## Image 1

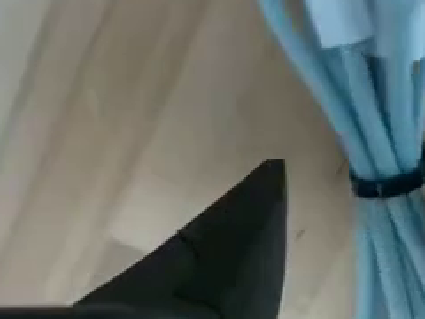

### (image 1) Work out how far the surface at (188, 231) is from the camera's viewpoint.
7.8 cm

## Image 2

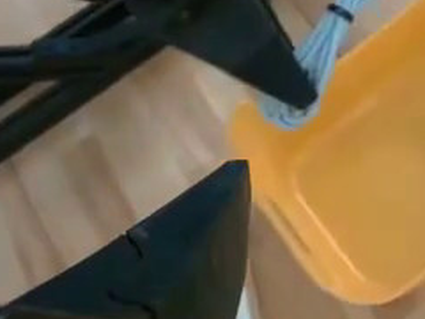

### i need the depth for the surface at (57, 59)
49.2 cm

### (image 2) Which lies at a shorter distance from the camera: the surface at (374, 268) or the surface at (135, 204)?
the surface at (374, 268)

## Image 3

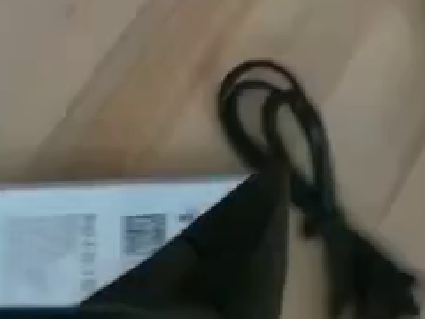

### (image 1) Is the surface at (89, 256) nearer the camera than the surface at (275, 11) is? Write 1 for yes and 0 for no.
0

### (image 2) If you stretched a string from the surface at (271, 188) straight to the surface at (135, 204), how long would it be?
14.5 cm

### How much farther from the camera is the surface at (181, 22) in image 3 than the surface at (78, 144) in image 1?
11.9 cm

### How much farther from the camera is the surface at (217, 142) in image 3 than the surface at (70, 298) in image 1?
10.7 cm

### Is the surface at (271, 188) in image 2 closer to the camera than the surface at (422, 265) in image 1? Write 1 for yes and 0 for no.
0

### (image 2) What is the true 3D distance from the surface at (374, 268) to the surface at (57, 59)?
30.3 cm

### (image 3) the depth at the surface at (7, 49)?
21.4 cm

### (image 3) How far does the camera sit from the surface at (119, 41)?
22.0 cm

